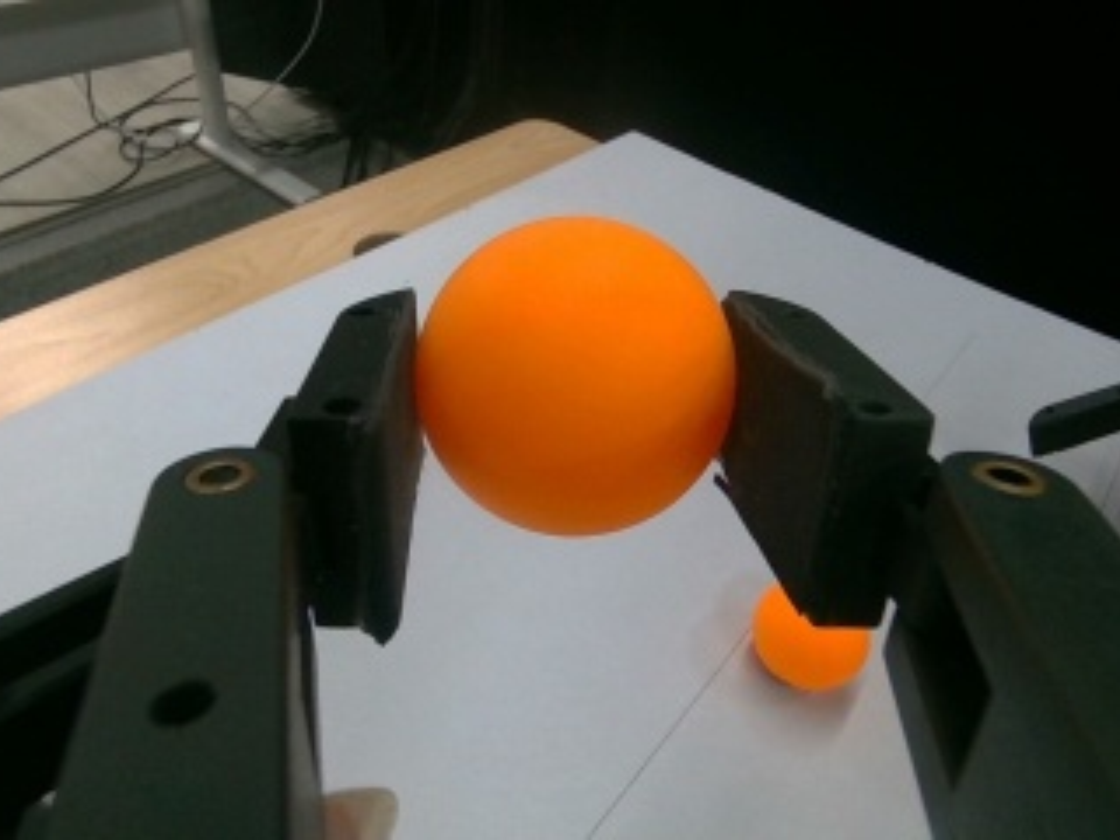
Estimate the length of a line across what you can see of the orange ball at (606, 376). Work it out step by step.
True size ≈ 4.3 cm
Opposite edges: (418, 376), (733, 376)
Apparent size = 733 − 418 = 315 px
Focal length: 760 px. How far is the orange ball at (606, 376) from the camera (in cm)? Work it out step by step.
Distance from the camera = focal length × true size / apparent size = 760 × 4.3 / 315 = 10.4 cm
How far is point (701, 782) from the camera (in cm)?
25.2
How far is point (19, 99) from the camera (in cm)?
209.6
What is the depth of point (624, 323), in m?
0.096
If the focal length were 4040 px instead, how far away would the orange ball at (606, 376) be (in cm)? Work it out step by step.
Distance from the camera = focal length × true size / apparent size = 4040 × 4.3 / 315 = 55.1 cm
